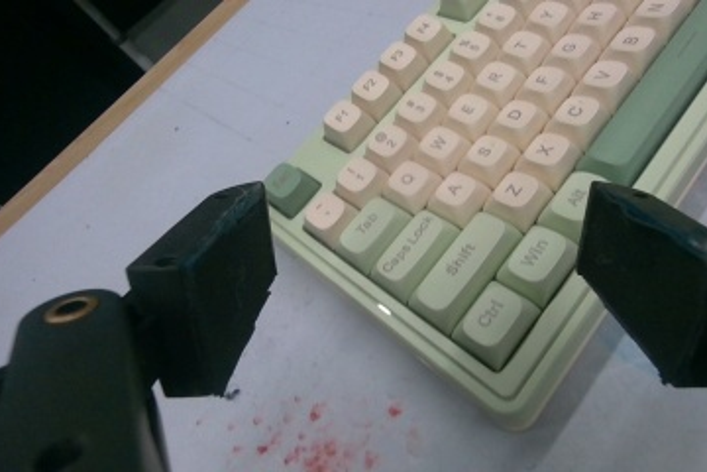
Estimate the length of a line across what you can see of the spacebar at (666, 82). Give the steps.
Real size: about 1.8 cm
Endpoints: (648, 69), (691, 100)
Apparent size = sqrt((691 - 648)^2 + (100 - 69)^2) = 53 px
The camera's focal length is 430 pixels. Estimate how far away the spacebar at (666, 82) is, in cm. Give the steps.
Distance from the camera = focal length * real size / apparent size = 430 * 1.8 / 53 = 14.6 cm
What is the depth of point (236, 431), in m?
0.168
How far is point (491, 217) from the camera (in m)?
0.141
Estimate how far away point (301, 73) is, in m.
0.285
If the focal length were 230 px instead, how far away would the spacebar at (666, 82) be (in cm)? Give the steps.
Distance from the camera = focal length * real size / apparent size = 230 * 1.8 / 53 = 7.8 cm
